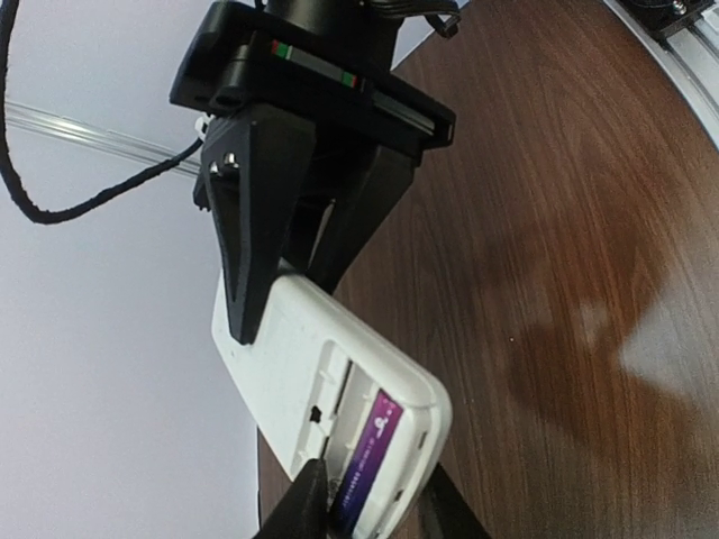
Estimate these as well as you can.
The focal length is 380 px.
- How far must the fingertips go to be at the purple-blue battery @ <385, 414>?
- 3.1 centimeters
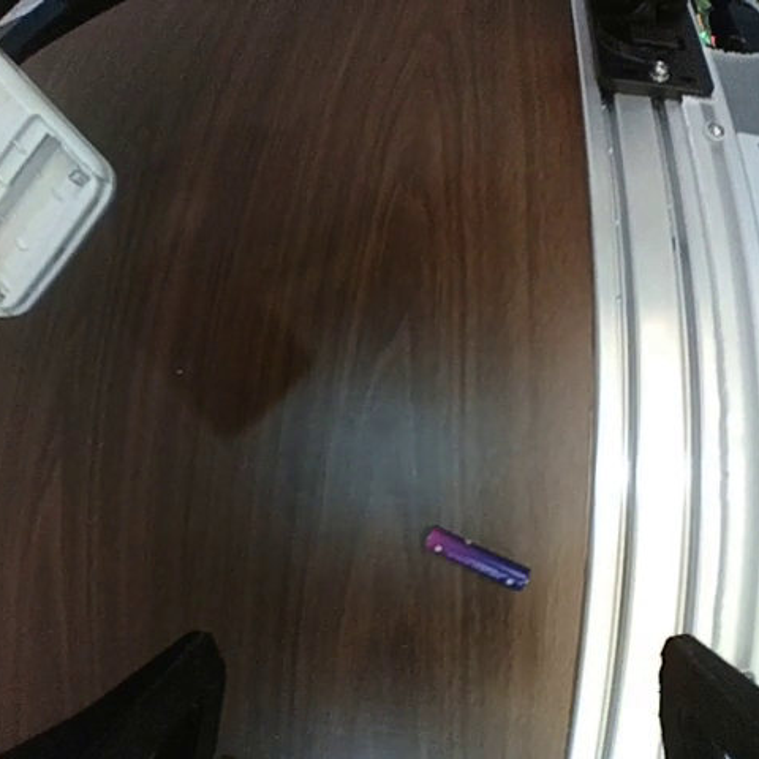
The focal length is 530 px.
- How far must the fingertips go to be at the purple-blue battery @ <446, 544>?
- 11.6 centimeters
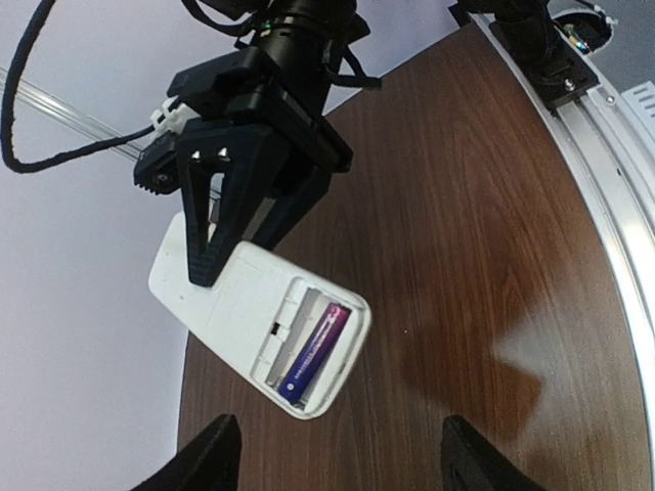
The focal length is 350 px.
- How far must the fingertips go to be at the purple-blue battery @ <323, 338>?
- 4.0 centimeters
